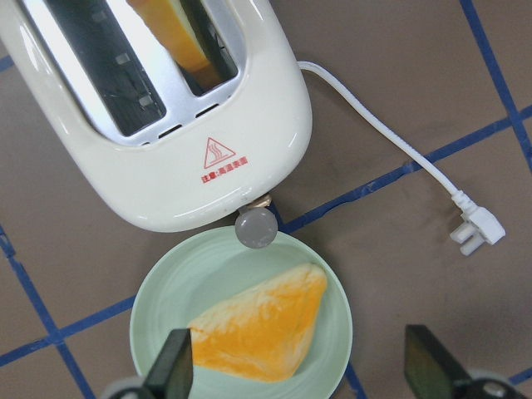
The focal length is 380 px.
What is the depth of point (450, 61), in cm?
34.5
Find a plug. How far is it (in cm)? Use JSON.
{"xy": [475, 233], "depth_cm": 35.1}
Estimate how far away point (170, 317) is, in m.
0.358
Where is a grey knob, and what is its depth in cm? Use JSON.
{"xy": [255, 227], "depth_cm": 21.8}
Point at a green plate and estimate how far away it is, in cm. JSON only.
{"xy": [159, 291], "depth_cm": 35.1}
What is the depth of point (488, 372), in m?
0.365
